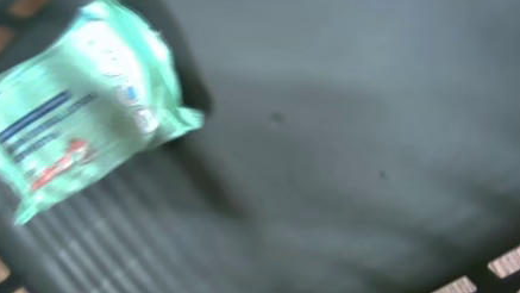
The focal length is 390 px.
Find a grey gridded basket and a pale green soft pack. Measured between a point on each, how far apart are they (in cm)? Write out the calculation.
Grey gridded basket: pixel (394, 151), depth ≈ 19.6 cm
Pale green soft pack: pixel (82, 107), depth ≈ 19.4 cm
Offset in the image plane ≈ 15.9 cm
Depth offset = 19.6 - 19.4 = 0.2 cm
Distance = √(offset in the image plane² + depth offset²) = √(15.9² + 0.2²) = 15.9 cm
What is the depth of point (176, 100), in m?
0.195
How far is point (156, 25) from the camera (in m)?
0.198
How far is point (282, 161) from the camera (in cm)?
20.7
